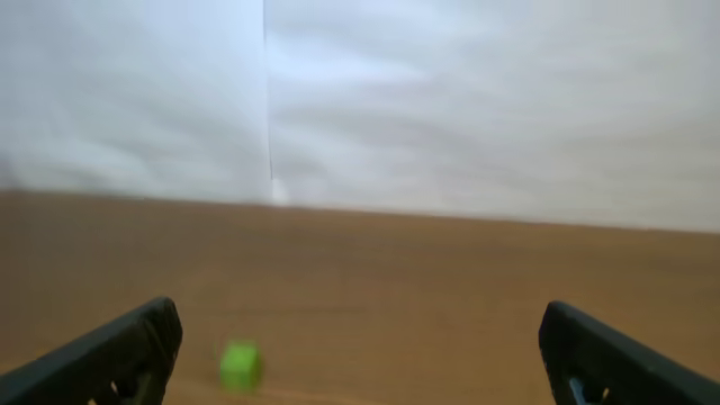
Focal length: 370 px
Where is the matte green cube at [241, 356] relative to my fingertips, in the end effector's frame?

105mm to the left, 193mm down and 145mm forward.

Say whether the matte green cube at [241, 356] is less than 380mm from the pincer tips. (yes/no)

Yes.

